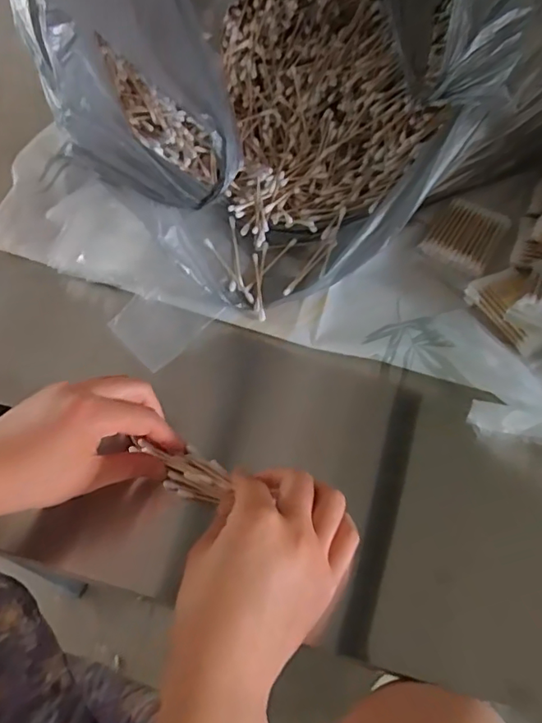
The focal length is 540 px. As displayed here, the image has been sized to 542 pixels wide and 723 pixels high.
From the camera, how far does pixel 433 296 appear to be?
45.0 cm

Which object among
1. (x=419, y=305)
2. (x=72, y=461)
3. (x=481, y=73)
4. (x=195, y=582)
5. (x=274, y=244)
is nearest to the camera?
(x=195, y=582)

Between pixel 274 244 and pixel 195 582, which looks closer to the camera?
pixel 195 582

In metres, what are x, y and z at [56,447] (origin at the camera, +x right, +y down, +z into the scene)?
(-0.127, 0.051, 0.320)

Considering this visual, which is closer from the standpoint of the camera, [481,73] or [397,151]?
[481,73]

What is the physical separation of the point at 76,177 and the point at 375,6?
13.57 inches

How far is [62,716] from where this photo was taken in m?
0.360

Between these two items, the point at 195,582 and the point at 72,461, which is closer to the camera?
the point at 195,582

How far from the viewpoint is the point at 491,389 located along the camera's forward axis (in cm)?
37.9

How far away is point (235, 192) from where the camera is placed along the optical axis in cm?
48.9

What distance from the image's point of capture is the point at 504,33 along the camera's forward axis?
14.50 inches

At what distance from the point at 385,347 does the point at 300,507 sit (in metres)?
0.158

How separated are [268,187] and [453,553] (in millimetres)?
345

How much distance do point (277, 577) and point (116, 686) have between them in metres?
0.163

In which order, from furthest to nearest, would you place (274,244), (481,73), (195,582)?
(274,244) → (481,73) → (195,582)

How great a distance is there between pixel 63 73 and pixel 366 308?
0.944 ft

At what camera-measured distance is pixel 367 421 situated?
1.433ft

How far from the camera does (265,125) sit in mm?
511

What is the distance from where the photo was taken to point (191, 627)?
27.1 centimetres

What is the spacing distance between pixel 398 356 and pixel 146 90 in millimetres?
334

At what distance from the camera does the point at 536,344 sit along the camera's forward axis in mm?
405

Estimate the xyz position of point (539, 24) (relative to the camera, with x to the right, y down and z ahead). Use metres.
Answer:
(0.196, -0.247, 0.397)

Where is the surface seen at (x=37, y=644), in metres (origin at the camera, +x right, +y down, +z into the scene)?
(-0.170, 0.205, 0.394)
